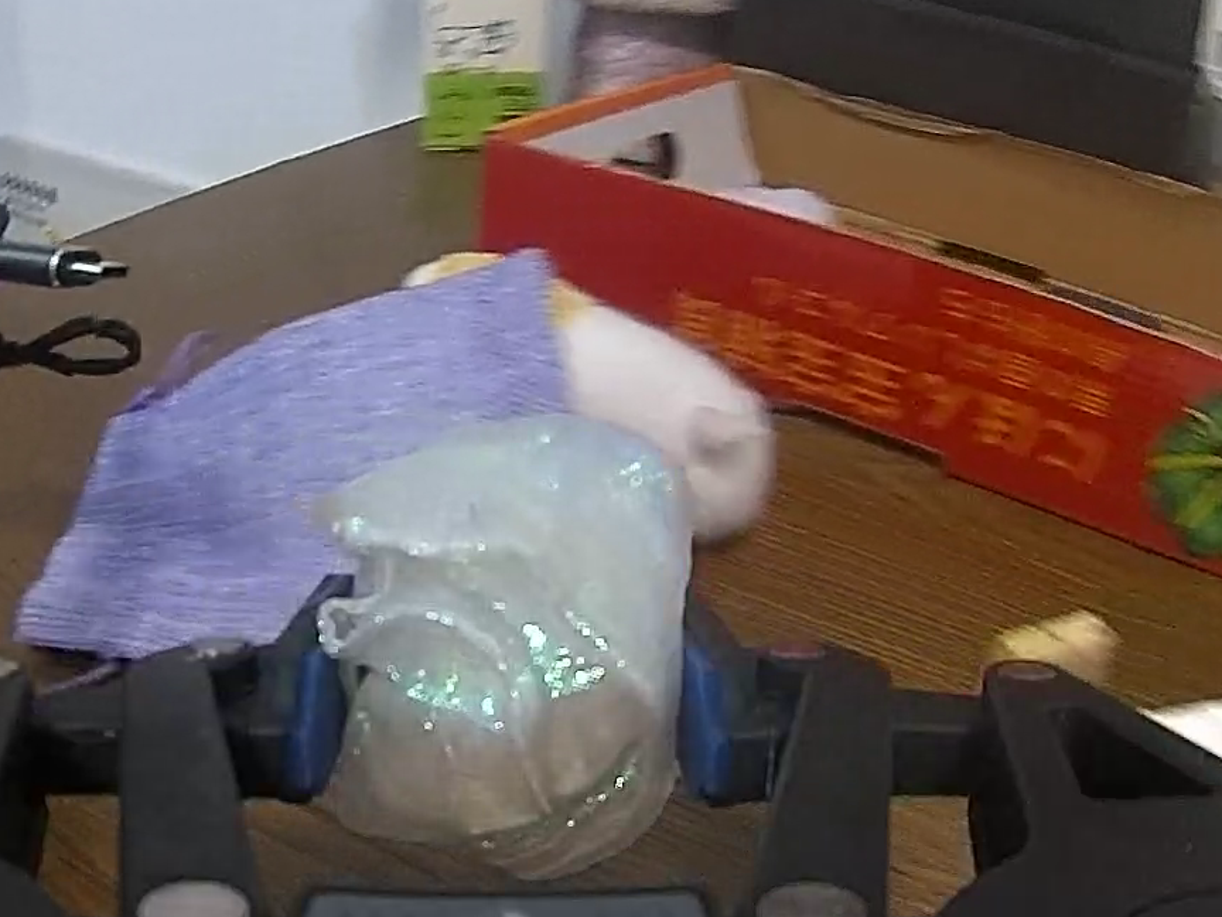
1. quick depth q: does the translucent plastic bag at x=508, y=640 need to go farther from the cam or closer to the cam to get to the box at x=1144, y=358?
Farther.
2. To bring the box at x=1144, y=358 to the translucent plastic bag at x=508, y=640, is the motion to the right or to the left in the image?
Left.
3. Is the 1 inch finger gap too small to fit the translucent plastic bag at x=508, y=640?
Yes.
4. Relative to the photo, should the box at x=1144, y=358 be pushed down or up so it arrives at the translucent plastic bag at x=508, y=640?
Down.
